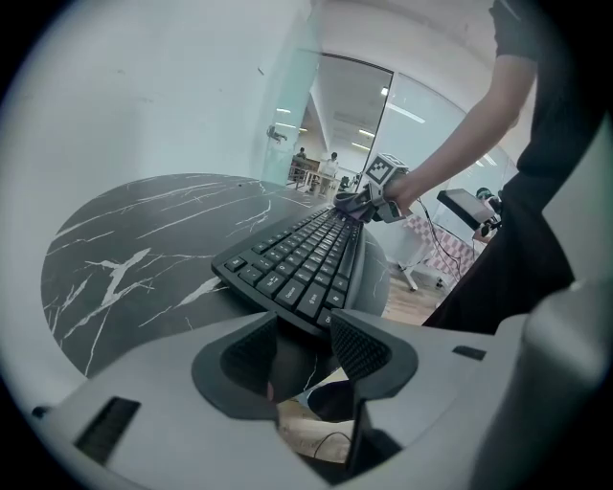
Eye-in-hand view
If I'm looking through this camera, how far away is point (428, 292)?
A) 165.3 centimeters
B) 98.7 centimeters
A
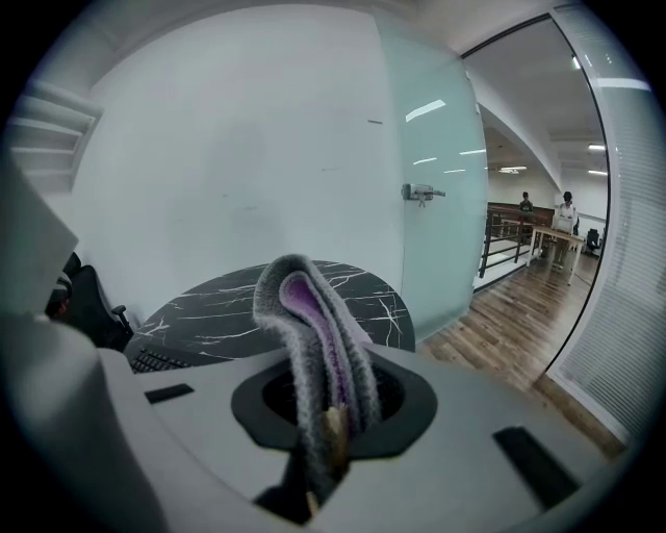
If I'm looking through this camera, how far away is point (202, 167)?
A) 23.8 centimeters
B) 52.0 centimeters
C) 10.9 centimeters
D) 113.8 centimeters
B
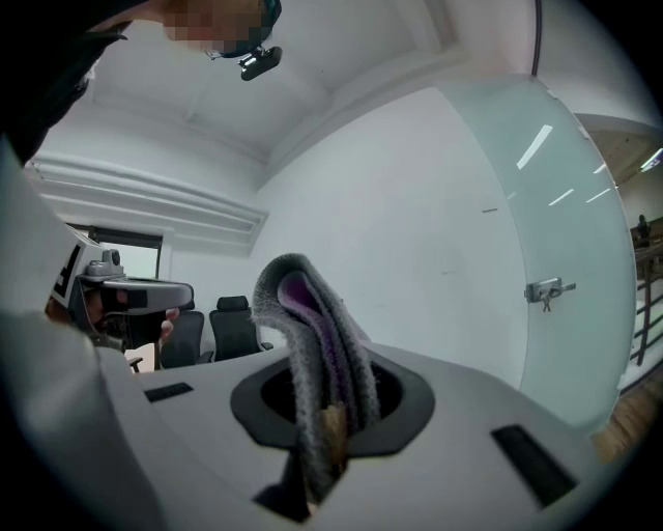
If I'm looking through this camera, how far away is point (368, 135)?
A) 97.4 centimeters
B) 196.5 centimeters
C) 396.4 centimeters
A
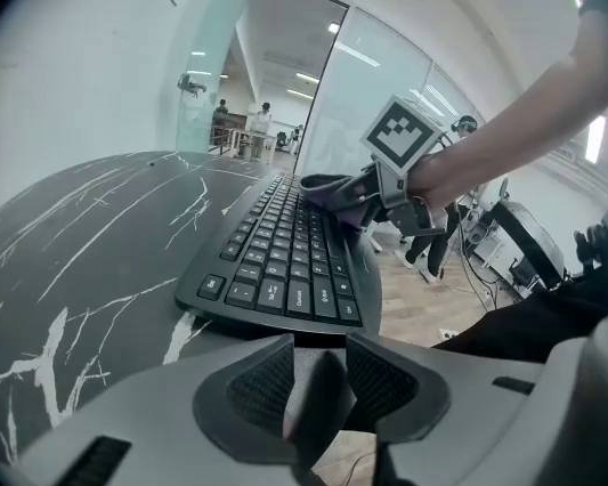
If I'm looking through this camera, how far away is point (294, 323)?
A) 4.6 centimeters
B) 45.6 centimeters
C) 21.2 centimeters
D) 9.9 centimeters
D
